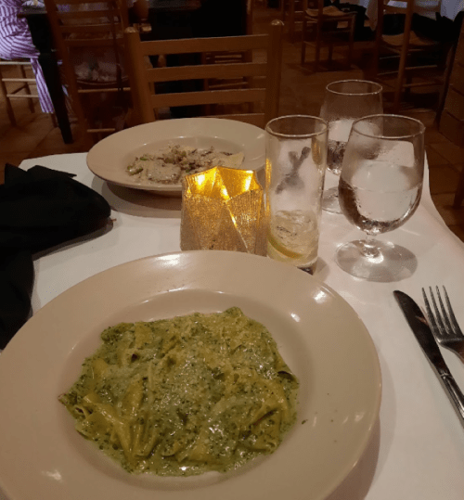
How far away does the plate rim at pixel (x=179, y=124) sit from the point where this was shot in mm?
998 mm.

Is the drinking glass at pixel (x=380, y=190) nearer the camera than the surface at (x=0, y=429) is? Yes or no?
No.

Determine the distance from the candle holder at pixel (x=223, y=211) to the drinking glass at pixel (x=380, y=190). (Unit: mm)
161 mm.

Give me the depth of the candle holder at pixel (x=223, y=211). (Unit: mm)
707 mm.

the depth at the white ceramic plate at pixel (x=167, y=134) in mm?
984 mm.

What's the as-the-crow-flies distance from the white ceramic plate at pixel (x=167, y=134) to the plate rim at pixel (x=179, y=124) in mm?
28 mm.

